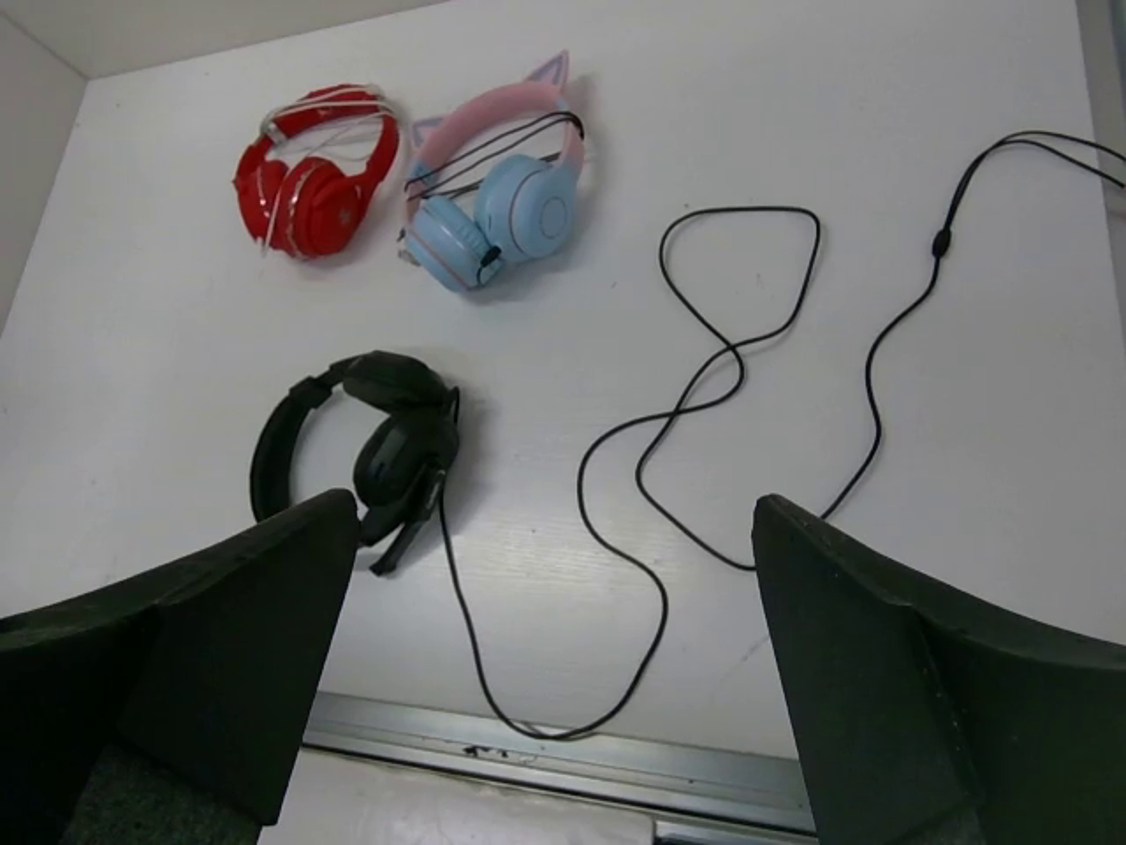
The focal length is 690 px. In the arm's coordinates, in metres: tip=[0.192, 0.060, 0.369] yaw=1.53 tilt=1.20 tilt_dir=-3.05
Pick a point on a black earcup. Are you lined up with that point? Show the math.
Black earcup: at (393, 382)
Where the gripper would land if lowered vertically: (739, 599)
Error right in the picture ≈ -0.242 m
Error up in the picture ≈ 0.158 m
Picture right, in the arm's axes = (cos(yaw), sin(yaw)) = (cos(1.53), sin(1.53)) = (0.041, 0.999)
Picture up, in the arm's axes = (-sin(yaw), cos(yaw)) = (-0.999, 0.041)
Move = error right · picture right + error up · picture up = -0.242 · (0.041, 0.999) + 0.158 · (-0.999, 0.041) = (-0.168, -0.235) m
New position = tip + move = (0.192, 0.060) + (-0.168, -0.235) = (0.024, -0.175) m
Distance to move = √((-0.168)² + (-0.235)²) = 0.289 m
Lined up (within 0.02 m)? 0.289 ≥ 0.02, so no
